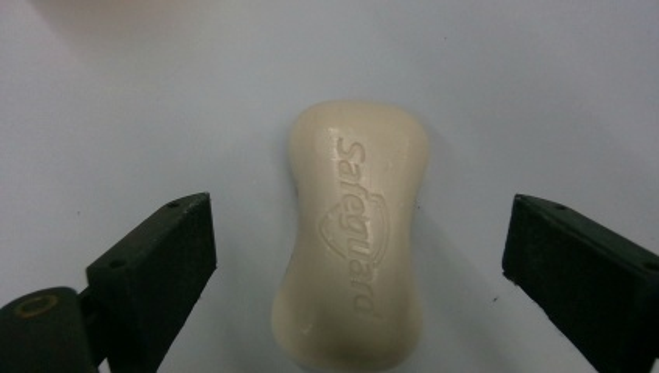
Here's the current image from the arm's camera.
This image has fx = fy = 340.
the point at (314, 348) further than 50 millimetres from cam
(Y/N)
Y
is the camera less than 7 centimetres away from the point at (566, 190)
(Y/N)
N
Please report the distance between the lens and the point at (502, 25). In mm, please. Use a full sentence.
In this image, the depth of the point at (502, 25) is roughly 156 millimetres.
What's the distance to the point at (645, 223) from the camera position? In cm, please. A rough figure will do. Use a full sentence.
Along the camera's viewing axis, the point at (645, 223) is 15 centimetres out.
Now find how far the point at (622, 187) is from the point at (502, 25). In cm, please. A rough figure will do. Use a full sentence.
Taking depth into account, the point at (502, 25) and the point at (622, 187) are 9 centimetres apart.
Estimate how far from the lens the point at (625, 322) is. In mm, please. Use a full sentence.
The point at (625, 322) appears at a camera distance of 61 millimetres.
